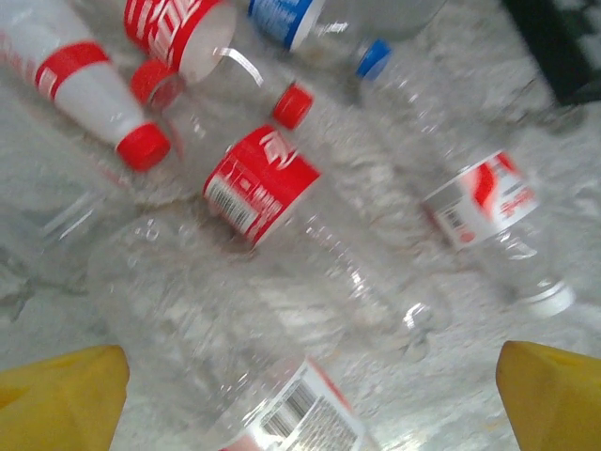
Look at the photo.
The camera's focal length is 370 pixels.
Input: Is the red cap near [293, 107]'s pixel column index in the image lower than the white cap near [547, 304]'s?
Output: Yes.
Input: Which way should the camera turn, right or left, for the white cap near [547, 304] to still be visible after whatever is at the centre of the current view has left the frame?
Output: Right.
